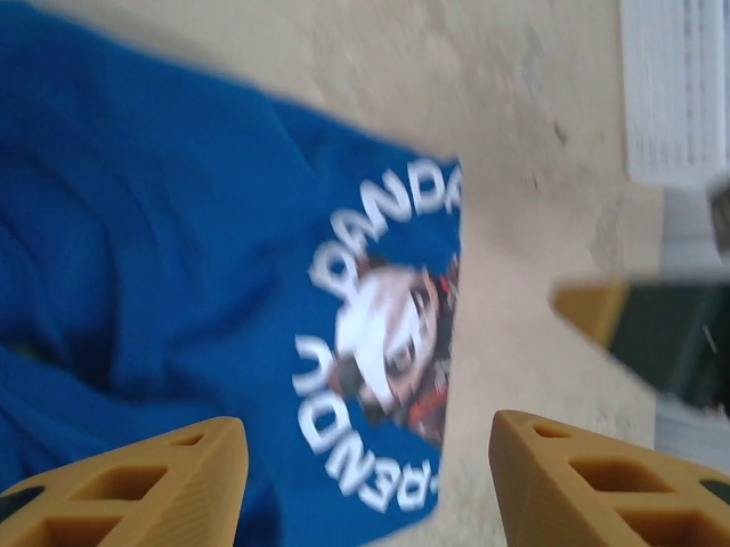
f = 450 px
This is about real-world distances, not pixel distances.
d(the point at (49, 127), the point at (708, 490)) - 210 millimeters
depth reading for the point at (494, 55) - 375 millimeters
the point at (550, 434) depth - 79 millimeters
camera depth of the point at (708, 490) - 61 millimeters
measured depth of the point at (708, 341) - 190 millimeters
the point at (132, 266) distance from viewpoint - 178 millimeters
